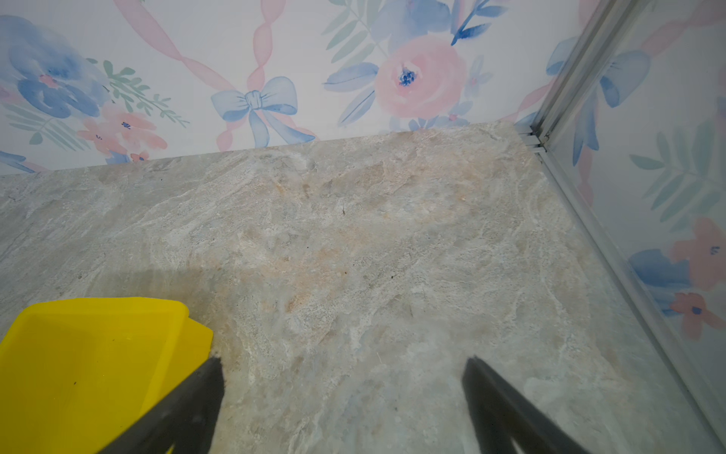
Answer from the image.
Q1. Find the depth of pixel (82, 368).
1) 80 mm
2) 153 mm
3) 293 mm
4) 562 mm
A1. 3)

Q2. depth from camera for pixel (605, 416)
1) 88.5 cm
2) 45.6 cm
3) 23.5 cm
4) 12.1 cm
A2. 3)

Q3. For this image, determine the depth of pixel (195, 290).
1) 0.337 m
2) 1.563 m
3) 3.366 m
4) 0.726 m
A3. 1)

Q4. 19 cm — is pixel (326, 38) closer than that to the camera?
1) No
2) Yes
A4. 1)

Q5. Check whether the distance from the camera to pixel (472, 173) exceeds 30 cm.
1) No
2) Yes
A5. 2)

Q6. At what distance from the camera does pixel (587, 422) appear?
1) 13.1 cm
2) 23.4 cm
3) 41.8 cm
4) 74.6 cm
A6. 2)

